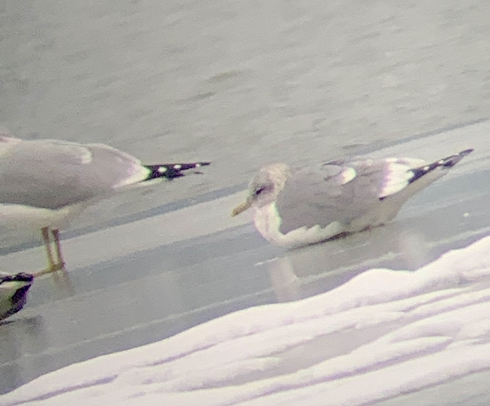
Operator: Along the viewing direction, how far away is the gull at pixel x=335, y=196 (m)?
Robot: 1.78 meters
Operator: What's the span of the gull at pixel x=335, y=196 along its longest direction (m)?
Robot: 0.44 meters
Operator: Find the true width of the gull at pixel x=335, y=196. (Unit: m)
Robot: 0.13 meters
